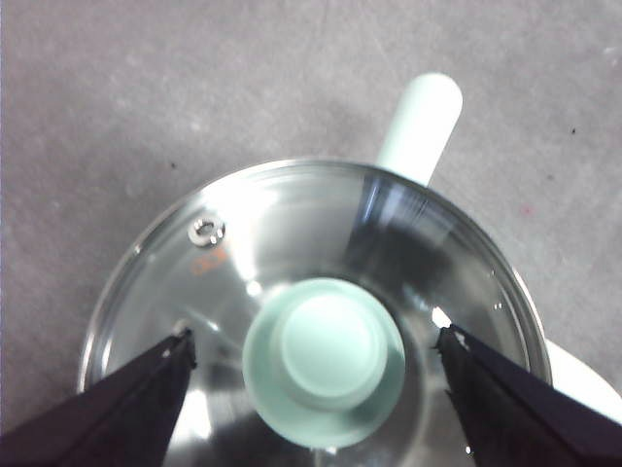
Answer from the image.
how wide the mint knob is? 1.9 inches
Range to the mint knob? 4.4 inches
